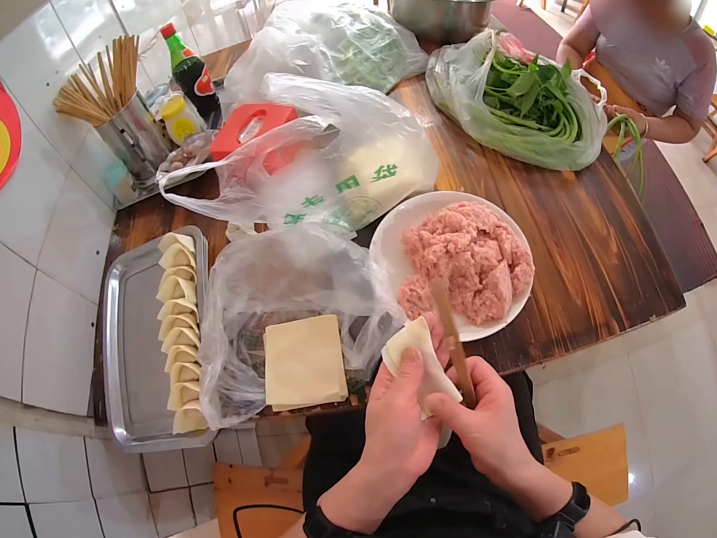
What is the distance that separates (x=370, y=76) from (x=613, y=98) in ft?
2.386

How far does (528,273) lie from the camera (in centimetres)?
35.6

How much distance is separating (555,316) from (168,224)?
617mm

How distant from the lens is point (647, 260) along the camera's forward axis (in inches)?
15.11

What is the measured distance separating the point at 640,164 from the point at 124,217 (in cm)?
107.2

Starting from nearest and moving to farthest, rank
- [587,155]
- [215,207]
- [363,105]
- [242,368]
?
[363,105]
[215,207]
[242,368]
[587,155]

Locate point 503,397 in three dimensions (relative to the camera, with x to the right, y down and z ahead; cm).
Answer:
(13.6, 12.2, 28.3)

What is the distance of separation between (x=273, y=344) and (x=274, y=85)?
28.2 centimetres

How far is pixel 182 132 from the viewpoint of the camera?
0.573 metres

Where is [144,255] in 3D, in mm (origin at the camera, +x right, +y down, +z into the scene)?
(-359, -25, 481)

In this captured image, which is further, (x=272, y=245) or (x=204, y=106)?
(x=204, y=106)

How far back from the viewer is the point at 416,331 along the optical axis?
30.5 centimetres

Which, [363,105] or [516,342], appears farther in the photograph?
[516,342]

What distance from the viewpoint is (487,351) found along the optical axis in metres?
0.370

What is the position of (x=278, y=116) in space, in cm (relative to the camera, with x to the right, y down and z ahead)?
(-13.3, -24.2, 49.1)

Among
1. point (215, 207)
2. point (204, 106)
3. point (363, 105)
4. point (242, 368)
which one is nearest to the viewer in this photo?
point (363, 105)

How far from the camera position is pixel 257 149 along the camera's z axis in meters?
0.428

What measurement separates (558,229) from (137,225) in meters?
0.713

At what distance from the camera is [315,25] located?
611mm

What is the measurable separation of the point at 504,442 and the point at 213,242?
466mm

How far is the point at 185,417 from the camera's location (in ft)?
1.130

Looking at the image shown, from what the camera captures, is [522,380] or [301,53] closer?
[301,53]

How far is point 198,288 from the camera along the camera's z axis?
0.423 metres
